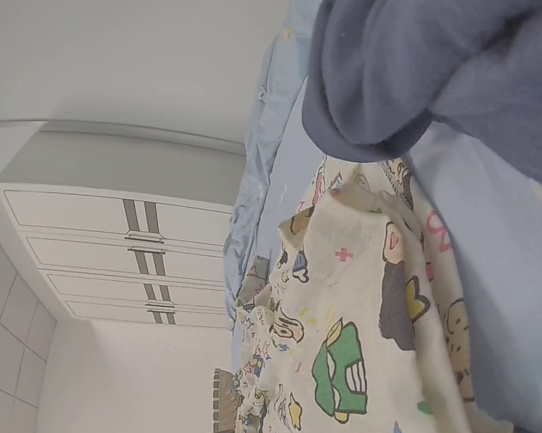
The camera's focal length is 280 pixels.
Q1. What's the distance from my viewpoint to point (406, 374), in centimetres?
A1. 7 cm

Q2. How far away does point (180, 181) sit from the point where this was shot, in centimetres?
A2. 164 cm

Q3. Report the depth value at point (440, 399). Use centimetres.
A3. 5 cm

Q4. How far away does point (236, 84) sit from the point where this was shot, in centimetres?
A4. 165 cm

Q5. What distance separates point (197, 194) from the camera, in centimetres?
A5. 160 cm

